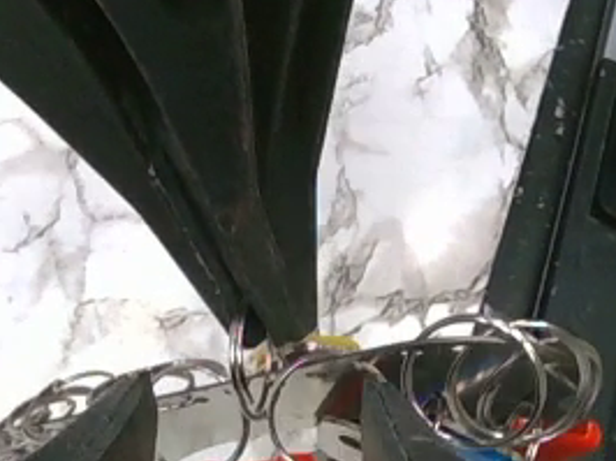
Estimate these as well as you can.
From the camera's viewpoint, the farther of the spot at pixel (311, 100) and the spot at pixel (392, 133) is the spot at pixel (392, 133).
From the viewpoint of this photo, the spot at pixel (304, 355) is 170 mm away.
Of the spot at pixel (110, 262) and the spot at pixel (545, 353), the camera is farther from the spot at pixel (110, 262).
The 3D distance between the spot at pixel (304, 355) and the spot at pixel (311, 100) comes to 47 mm.
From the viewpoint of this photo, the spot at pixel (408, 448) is 111 mm away.
